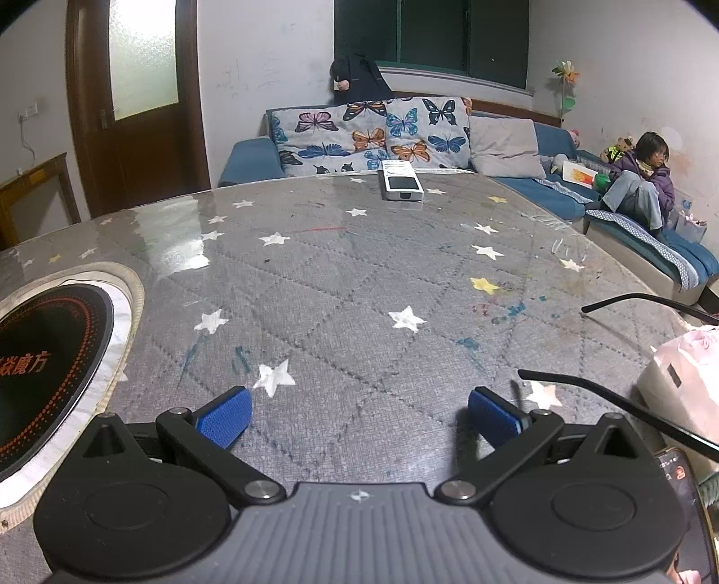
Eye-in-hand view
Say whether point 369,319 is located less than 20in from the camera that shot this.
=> Yes.
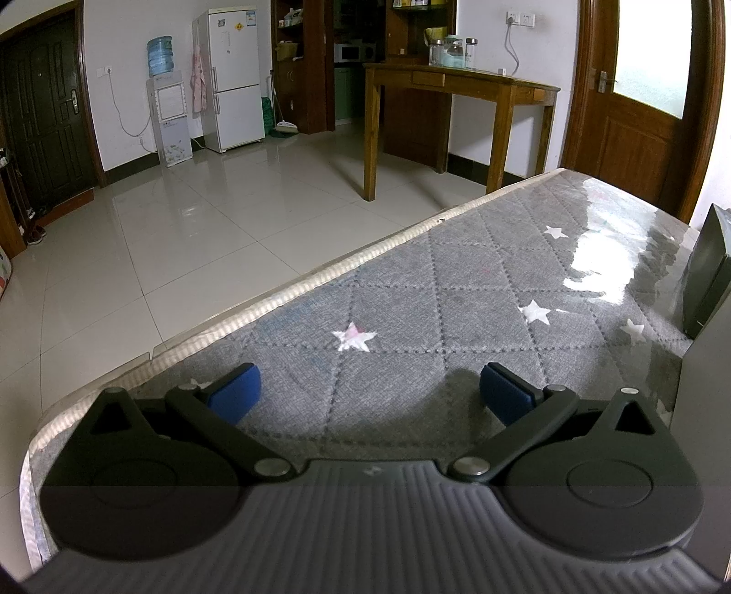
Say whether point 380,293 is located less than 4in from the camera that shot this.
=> No.
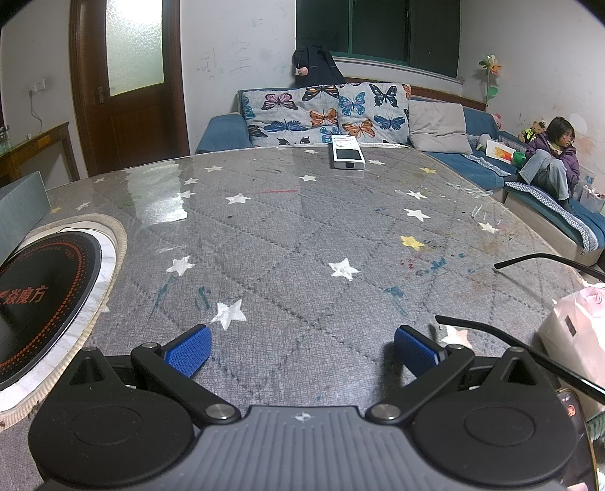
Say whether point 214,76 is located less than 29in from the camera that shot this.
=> No.
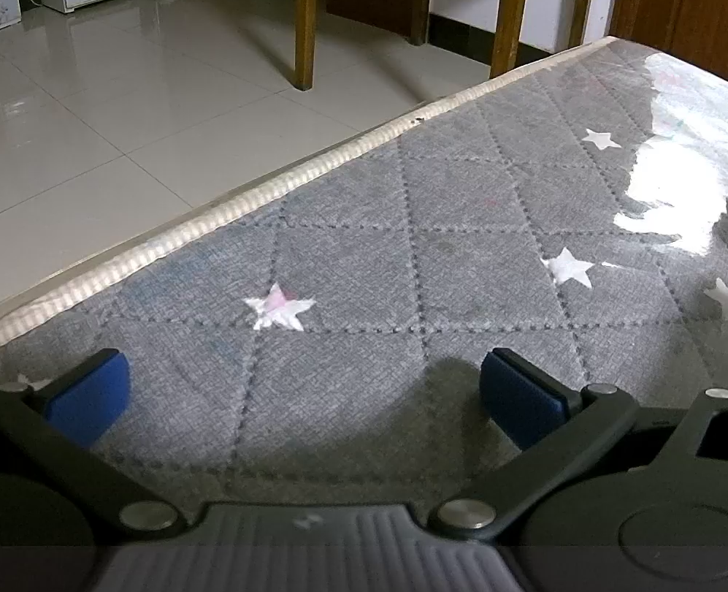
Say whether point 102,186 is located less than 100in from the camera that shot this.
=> Yes.
